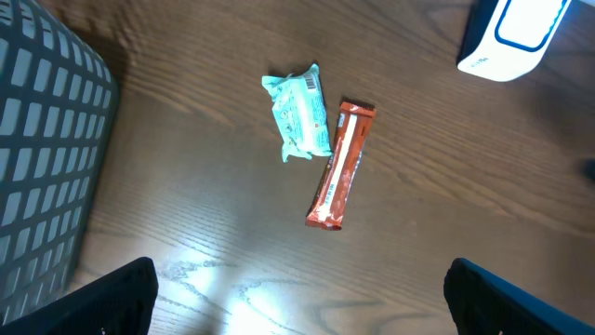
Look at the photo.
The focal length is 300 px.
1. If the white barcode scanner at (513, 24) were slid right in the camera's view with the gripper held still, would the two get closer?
No
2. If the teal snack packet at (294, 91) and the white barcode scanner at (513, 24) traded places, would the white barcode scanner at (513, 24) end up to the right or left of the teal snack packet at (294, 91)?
Left
